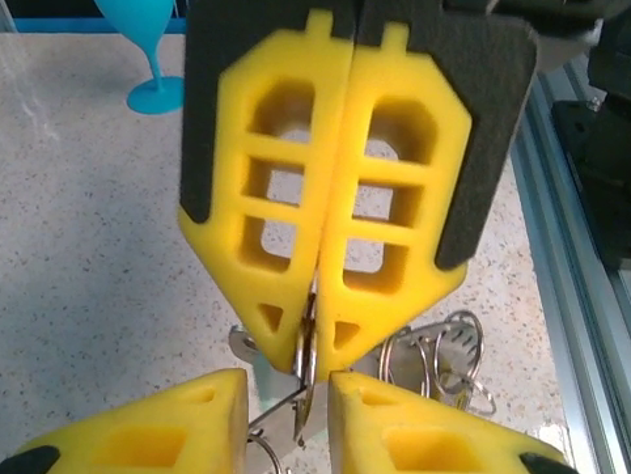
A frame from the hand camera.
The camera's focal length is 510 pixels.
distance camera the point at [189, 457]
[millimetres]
64 millimetres.
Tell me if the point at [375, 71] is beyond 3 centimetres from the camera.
Yes.
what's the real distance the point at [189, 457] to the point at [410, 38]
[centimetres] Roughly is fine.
6 centimetres.
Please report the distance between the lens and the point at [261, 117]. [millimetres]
85 millimetres.
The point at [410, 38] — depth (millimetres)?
73 millimetres.
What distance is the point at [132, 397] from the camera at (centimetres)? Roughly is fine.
30 centimetres.
